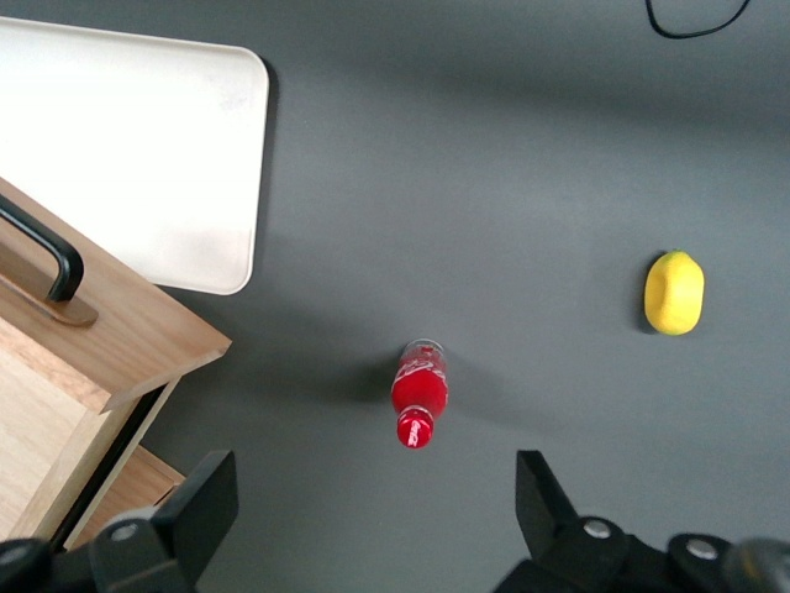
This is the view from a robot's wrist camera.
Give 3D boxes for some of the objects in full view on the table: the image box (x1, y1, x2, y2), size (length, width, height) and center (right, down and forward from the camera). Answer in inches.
1. red coca-cola bottle: [391, 339, 448, 448]; [1.8, 1.5, 7.4]; [1.0, 3.1, 17.8] in
2. yellow lemon: [644, 251, 705, 335]; [3.2, 1.7, 2.0]; [11.1, -0.2, 19.0] in

